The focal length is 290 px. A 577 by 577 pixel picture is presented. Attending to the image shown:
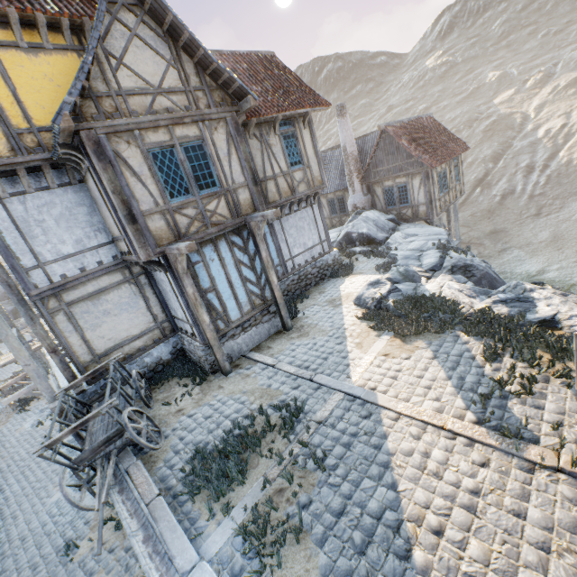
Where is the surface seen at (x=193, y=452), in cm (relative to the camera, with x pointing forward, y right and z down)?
(632, -209, 359)

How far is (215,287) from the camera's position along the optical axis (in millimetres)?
8719

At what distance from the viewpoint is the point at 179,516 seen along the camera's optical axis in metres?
5.07

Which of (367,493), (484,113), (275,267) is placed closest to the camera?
(367,493)

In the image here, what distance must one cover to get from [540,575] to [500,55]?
312ft

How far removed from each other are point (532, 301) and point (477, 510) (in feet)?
18.3

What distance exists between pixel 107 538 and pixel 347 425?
691 centimetres

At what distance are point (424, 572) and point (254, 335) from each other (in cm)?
711

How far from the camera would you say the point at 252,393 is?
7.56m

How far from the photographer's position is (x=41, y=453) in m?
5.85

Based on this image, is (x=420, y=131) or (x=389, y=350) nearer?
(x=389, y=350)

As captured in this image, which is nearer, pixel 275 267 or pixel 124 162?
pixel 124 162

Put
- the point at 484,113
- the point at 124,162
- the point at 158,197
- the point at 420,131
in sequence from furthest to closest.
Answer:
1. the point at 484,113
2. the point at 420,131
3. the point at 158,197
4. the point at 124,162

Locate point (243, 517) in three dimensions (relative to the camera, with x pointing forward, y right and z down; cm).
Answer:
(472, -73, 374)

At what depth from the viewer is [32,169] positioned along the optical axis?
743cm

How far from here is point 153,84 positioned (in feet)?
23.3

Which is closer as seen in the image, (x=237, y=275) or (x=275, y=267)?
(x=237, y=275)

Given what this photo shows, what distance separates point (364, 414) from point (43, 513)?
37.3ft

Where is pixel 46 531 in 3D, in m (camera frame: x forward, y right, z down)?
(8.59, -7.21, 7.24)

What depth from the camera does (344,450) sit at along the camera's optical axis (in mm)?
5293

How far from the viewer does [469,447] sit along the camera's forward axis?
4684 mm

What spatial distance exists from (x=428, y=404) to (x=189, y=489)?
4838 mm

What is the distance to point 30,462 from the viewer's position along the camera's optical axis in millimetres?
12961
